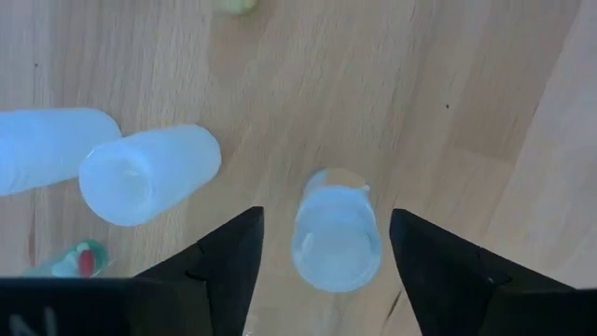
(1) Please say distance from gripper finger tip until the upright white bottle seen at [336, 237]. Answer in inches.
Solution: About 0.3 in
